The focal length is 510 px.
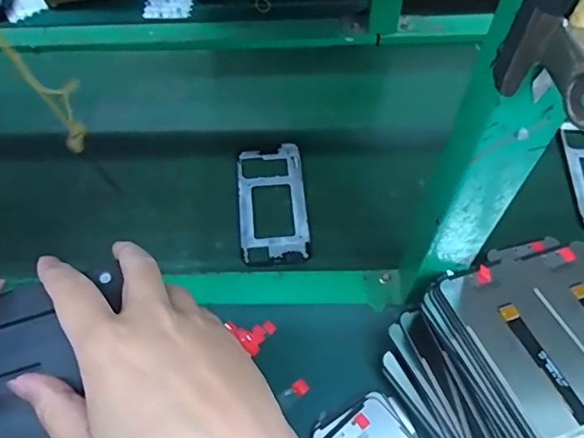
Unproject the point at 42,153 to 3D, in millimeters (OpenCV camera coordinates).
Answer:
(-322, -85, 641)

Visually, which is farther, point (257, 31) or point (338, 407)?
point (257, 31)

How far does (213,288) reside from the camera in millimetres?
516

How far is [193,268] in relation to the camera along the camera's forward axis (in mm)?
543

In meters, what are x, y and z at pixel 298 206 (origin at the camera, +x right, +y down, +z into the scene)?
(0.007, -0.015, 0.579)

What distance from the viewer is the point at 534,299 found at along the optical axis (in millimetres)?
415

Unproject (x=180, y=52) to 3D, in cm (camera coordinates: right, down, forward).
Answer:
(-15.5, -23.1, 69.3)

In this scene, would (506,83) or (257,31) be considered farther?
(257,31)

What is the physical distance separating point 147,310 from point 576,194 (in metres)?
0.524

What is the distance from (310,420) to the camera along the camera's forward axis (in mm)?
448

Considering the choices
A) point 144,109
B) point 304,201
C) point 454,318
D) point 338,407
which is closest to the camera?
point 454,318

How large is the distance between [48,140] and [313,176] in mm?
344

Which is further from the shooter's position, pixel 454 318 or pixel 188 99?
pixel 188 99

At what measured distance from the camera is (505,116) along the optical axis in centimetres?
26.8

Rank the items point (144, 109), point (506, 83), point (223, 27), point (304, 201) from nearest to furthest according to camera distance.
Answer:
1. point (506, 83)
2. point (304, 201)
3. point (144, 109)
4. point (223, 27)

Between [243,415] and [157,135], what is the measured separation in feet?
1.602

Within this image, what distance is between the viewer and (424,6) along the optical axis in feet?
2.358

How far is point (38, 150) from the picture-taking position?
0.642 metres

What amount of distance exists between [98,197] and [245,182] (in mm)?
202

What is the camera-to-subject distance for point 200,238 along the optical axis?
56.0 cm

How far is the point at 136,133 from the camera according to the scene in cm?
63.9

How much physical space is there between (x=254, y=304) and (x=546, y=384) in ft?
0.859
